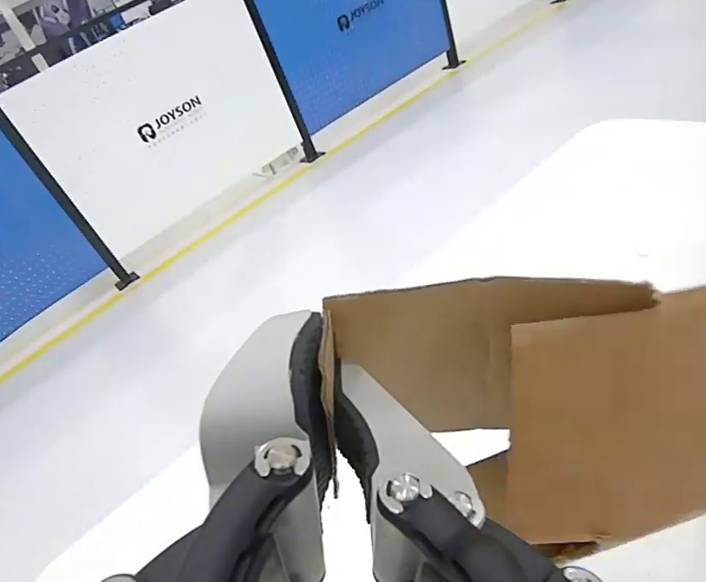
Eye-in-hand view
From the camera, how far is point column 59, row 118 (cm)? roughly 239.8 centimetres
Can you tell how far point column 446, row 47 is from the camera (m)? roughly 3.679 metres
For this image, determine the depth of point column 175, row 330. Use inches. roughly 81.8 inches
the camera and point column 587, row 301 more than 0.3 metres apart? no
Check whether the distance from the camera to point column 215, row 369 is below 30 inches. no
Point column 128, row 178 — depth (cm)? roughly 263.6 centimetres
